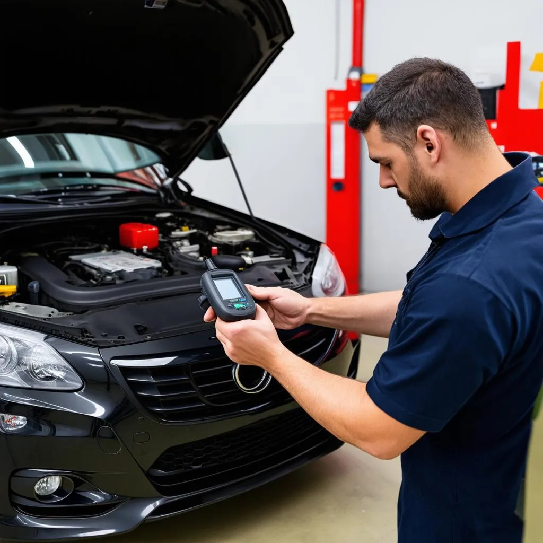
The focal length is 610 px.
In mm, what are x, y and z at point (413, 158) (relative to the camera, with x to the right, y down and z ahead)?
(259, -207, 1120)

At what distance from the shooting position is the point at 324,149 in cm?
479

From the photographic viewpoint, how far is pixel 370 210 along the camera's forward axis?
480 cm

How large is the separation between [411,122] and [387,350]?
1.35 ft

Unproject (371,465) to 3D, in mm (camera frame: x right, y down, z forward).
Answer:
(397, 765, 2418)

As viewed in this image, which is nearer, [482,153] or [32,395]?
[482,153]

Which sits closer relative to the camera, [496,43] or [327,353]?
[327,353]

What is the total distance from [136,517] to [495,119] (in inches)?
115

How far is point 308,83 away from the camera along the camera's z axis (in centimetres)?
461

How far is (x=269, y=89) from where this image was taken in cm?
455

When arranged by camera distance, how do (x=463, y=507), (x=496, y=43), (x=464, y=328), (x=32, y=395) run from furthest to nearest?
(x=496, y=43), (x=32, y=395), (x=463, y=507), (x=464, y=328)

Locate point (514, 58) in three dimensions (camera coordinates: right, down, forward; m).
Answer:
(1.31, -1.15, 3.31)

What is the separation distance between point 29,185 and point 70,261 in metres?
0.41

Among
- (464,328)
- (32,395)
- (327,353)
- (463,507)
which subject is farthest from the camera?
(327,353)

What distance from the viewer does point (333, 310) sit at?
173 centimetres

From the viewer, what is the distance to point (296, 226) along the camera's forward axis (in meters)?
4.87

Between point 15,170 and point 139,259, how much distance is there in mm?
631

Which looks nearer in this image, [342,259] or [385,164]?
[385,164]

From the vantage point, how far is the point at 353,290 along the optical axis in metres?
4.91

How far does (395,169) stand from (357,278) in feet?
12.7

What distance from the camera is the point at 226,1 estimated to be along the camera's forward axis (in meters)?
2.05

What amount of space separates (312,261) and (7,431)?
123 centimetres

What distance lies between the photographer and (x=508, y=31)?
3.65 metres
